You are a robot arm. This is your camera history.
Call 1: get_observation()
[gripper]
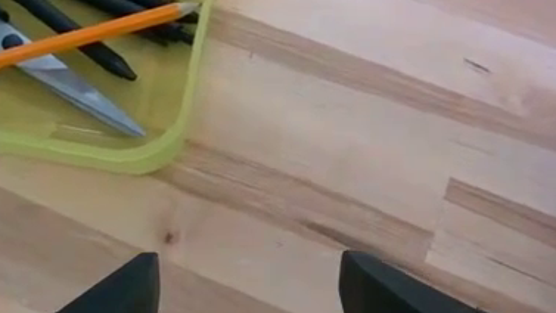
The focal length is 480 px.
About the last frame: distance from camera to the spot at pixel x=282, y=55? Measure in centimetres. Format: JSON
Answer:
{"result_cm": 25.2}
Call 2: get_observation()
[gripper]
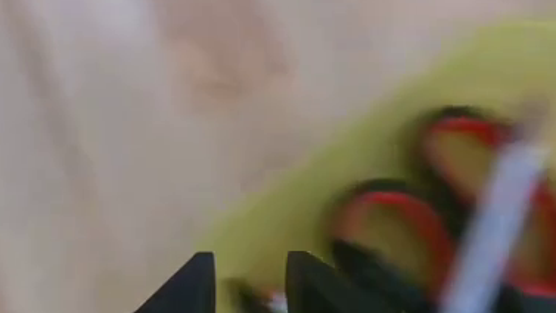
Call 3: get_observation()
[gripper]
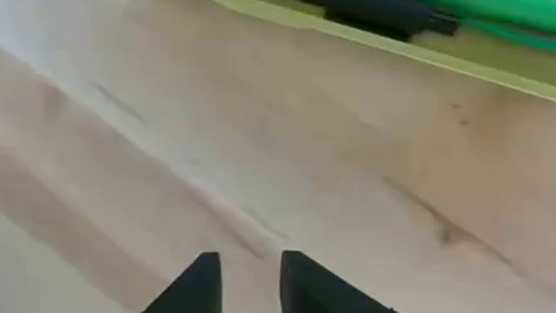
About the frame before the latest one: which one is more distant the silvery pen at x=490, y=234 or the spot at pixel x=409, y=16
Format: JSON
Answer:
{"result": "spot at pixel x=409, y=16"}
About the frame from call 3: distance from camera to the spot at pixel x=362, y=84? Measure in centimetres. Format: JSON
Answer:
{"result_cm": 17.8}
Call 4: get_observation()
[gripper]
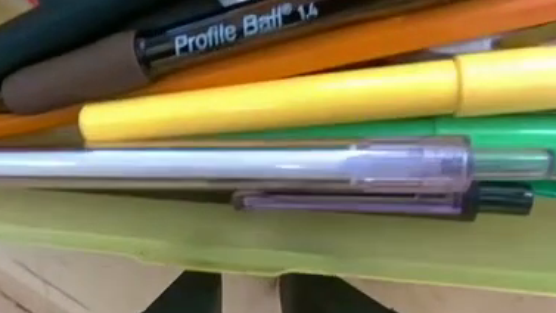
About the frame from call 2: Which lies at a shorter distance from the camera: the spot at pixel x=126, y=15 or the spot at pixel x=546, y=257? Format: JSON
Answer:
{"result": "spot at pixel x=546, y=257"}
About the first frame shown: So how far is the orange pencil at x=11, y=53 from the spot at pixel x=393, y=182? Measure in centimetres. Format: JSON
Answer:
{"result_cm": 19.0}
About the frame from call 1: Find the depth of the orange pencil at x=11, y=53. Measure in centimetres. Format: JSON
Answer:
{"result_cm": 21.7}
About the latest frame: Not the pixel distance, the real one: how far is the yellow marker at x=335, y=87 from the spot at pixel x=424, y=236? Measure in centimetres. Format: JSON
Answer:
{"result_cm": 4.0}
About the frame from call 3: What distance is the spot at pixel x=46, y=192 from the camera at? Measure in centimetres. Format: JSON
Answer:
{"result_cm": 22.9}
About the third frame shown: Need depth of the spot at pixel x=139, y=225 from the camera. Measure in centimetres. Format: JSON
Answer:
{"result_cm": 21.4}
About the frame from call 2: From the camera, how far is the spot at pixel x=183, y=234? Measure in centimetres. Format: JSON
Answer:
{"result_cm": 17.6}
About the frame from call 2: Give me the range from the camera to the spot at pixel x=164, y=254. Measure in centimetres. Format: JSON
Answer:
{"result_cm": 17.5}
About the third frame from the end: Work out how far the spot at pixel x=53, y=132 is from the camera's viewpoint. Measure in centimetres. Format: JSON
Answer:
{"result_cm": 18.6}
